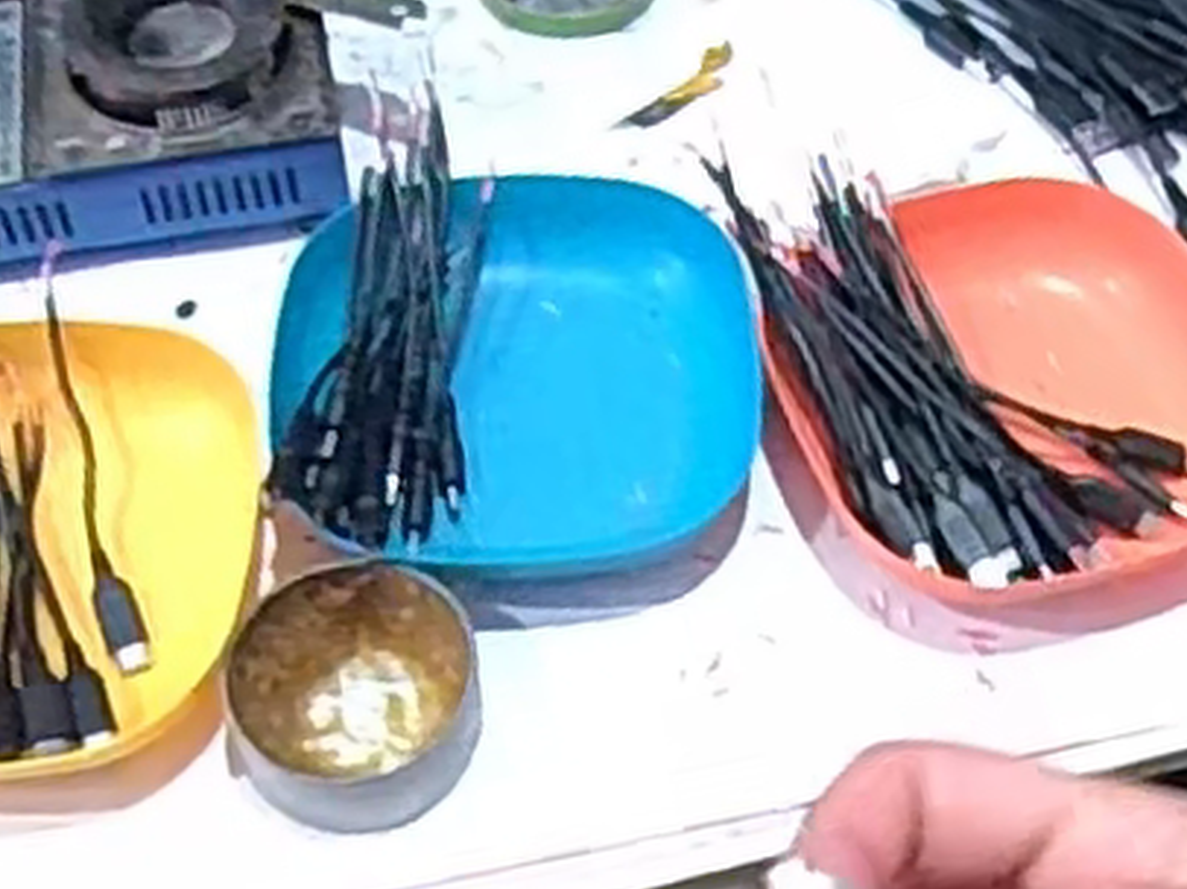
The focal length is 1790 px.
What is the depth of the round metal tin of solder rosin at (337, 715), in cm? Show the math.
Edges: (354, 561), (354, 834)
True size ≈ 7.1 cm
Apparent size = 834 − 561 = 273 px
Depth = focal length × true size / apparent size = 1790 × 7.1 / 273 = 46.6 cm
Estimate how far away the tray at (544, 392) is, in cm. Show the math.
Edges: (271, 374), (762, 374)
True size ≈ 14.7 cm
Apparent size = 762 − 271 = 491 px
Depth = focal length × true size / apparent size = 1790 × 14.7 / 491 = 53.6 cm
